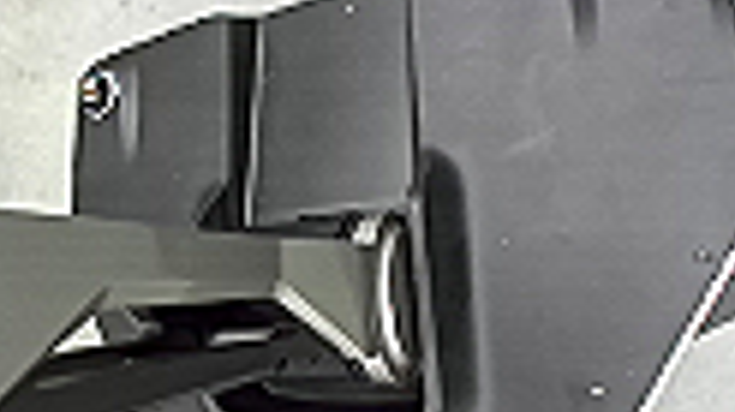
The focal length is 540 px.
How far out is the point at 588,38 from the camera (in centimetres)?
40.5

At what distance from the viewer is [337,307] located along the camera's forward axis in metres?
0.316

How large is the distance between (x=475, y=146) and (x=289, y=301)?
0.204 metres

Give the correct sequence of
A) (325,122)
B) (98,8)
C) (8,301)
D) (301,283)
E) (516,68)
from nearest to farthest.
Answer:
(8,301) < (301,283) < (516,68) < (325,122) < (98,8)

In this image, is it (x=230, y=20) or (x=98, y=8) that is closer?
(x=230, y=20)

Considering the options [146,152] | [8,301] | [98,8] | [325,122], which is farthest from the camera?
[98,8]

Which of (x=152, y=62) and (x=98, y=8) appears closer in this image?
(x=152, y=62)

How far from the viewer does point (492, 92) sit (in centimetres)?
42.3

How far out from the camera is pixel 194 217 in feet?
1.714

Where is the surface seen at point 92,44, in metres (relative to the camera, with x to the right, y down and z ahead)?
(-0.516, -0.303, 0.995)

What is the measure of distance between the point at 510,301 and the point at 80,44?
0.969 meters

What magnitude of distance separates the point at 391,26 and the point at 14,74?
0.929 metres

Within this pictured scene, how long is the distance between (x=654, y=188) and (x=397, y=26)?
0.269 m

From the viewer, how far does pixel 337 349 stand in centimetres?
31.9

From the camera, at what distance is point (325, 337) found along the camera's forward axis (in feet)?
1.021

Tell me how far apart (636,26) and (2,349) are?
0.417 meters

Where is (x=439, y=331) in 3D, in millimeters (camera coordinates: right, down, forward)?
(53, 93, 400)

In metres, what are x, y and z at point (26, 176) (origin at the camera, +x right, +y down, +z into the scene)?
(-0.685, -0.060, 1.053)

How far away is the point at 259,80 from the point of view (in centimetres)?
57.2

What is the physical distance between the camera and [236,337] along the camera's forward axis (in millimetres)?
332

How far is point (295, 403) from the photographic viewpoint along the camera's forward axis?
470 millimetres

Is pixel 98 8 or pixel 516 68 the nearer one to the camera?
pixel 516 68

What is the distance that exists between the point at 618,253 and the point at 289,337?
228 mm
